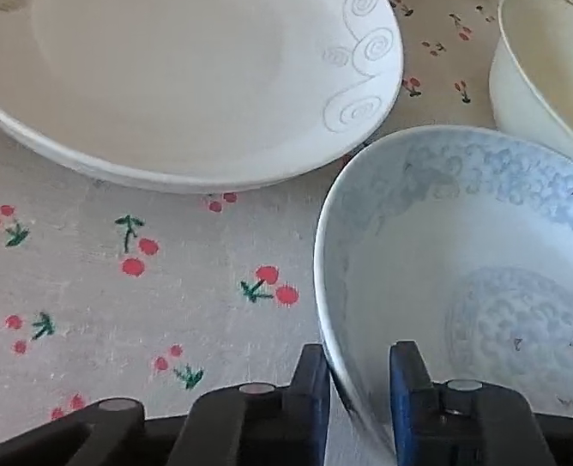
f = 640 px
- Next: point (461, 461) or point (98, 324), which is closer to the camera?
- point (461, 461)
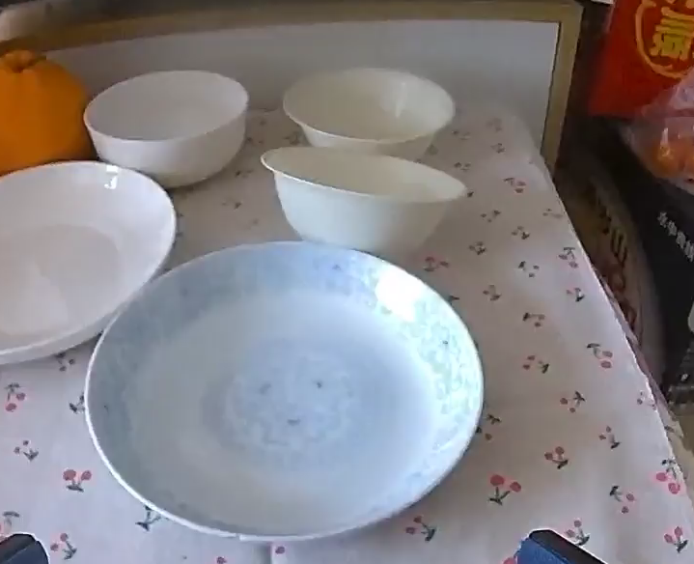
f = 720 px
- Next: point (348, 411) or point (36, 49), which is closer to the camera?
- point (348, 411)
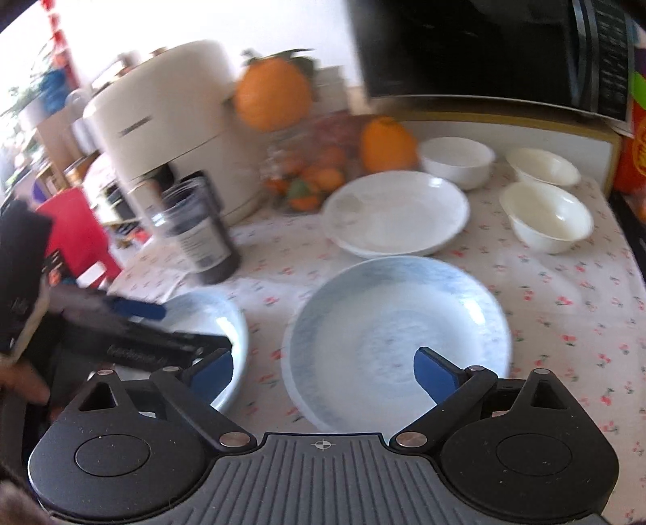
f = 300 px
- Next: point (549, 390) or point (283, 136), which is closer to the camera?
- point (549, 390)
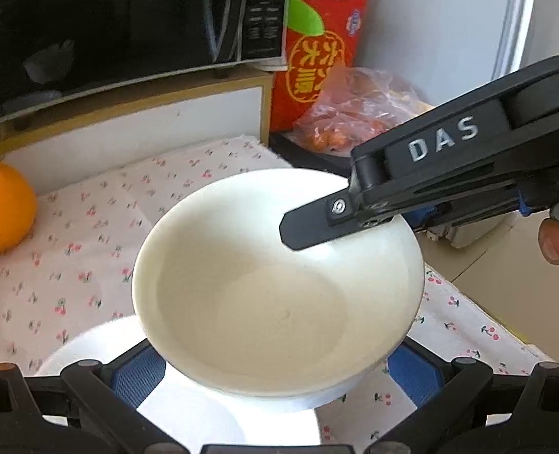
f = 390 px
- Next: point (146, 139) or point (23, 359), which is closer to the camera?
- point (23, 359)
